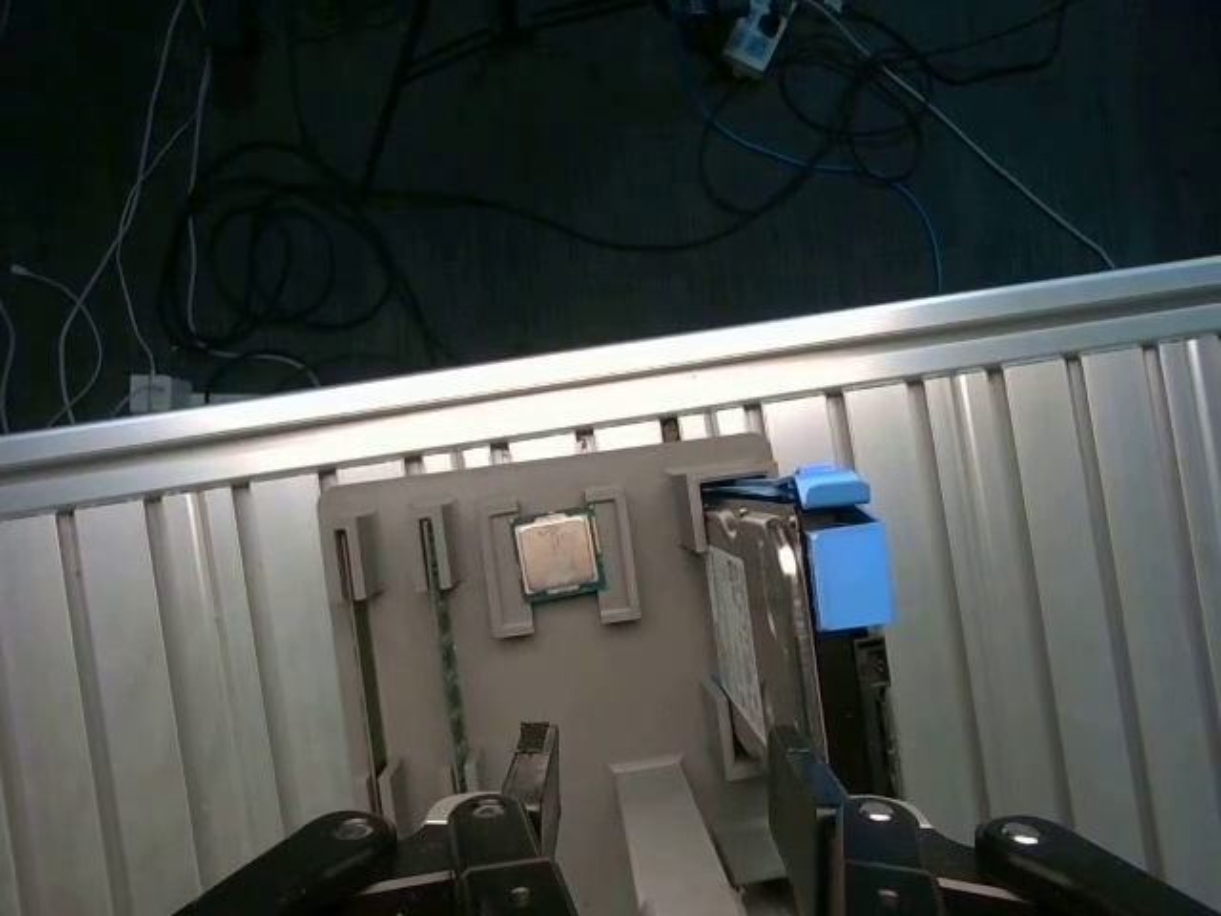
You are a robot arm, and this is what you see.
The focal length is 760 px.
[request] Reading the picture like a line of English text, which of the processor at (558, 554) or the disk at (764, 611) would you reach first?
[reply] The processor.
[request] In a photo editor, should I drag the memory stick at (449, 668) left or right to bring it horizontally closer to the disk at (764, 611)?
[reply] Right.
